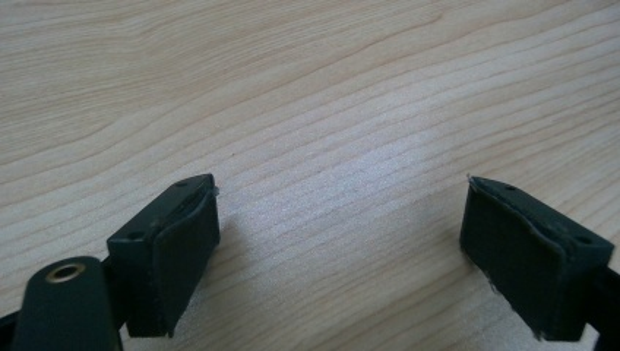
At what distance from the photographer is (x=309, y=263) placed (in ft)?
0.348

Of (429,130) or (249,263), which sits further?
(429,130)

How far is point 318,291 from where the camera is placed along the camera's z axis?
0.102 m

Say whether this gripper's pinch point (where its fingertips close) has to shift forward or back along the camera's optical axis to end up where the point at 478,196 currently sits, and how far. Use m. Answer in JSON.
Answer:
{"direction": "back", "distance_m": 0.034}

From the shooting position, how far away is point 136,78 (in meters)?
0.138

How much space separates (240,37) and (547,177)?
144 millimetres

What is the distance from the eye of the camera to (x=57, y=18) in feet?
0.505

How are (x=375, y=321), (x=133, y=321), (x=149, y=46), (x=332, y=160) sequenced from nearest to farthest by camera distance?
1. (x=133, y=321)
2. (x=375, y=321)
3. (x=332, y=160)
4. (x=149, y=46)

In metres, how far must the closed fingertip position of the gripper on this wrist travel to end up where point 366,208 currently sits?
0.012

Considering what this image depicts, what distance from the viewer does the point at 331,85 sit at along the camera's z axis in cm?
13.8

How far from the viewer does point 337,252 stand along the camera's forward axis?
0.108m

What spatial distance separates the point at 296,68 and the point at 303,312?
101mm

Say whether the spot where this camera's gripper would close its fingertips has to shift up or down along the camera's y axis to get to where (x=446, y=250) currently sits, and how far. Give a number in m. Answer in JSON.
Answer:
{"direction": "down", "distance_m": 0.018}

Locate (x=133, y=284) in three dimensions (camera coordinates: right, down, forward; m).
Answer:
(-0.034, 0.021, 0.060)

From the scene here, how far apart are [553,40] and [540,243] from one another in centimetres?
14.2

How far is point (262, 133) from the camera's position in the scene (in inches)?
4.98

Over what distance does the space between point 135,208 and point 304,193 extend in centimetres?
6.1

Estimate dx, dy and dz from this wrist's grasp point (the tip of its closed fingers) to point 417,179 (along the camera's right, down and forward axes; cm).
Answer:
(3.1, -0.6, 0.6)

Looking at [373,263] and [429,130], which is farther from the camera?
[429,130]

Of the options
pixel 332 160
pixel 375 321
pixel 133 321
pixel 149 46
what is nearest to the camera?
pixel 133 321

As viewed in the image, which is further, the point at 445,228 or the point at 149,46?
the point at 149,46

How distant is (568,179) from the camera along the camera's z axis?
0.394ft

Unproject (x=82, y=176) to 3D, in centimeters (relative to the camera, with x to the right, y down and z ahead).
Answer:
(-8.4, 0.0, 11.7)

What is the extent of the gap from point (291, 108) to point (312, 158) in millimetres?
25

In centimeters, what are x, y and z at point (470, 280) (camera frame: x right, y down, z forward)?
(5.3, 3.5, 10.5)

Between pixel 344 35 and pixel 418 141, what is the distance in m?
0.065

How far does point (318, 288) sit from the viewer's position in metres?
0.103
